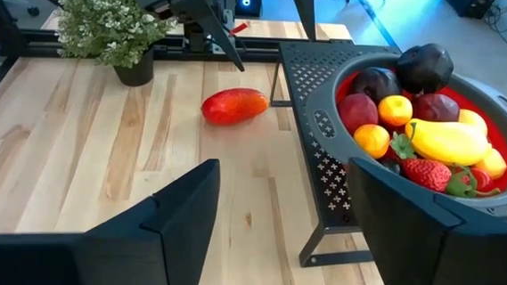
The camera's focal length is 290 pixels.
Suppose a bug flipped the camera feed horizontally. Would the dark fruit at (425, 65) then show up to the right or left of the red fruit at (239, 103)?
left
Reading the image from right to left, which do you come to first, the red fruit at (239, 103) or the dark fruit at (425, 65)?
the dark fruit
